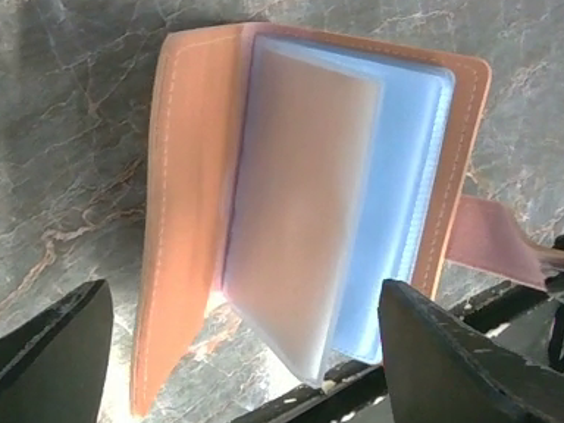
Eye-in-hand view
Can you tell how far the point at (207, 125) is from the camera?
20.0 cm
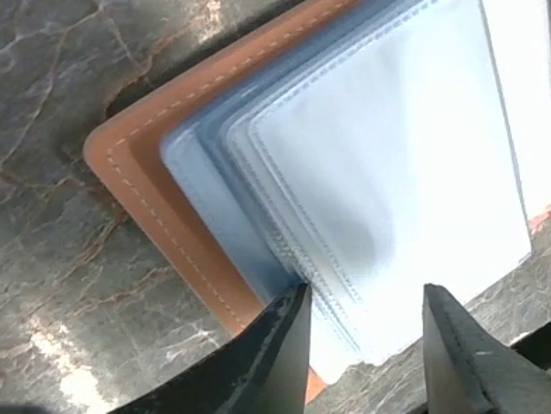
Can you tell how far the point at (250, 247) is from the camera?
13.4 cm
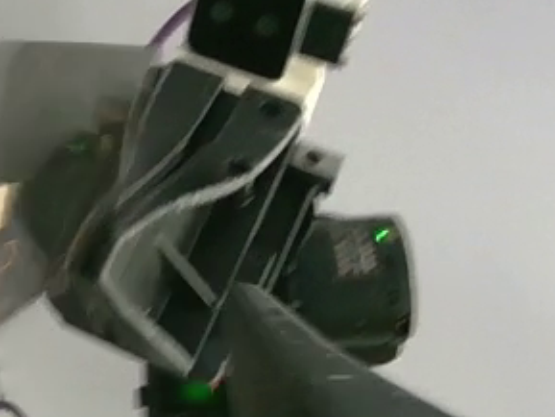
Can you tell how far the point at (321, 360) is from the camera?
10.9 cm
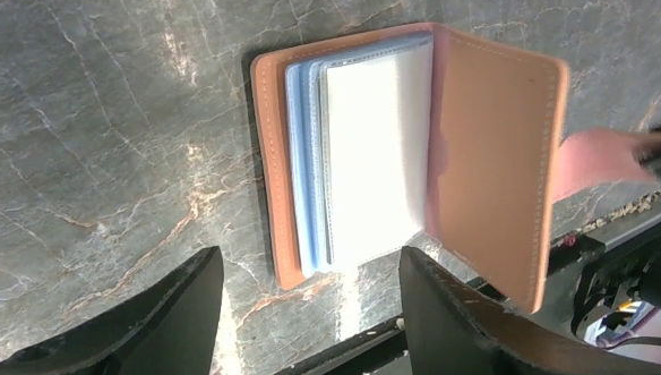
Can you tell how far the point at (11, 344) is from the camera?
16.6 cm
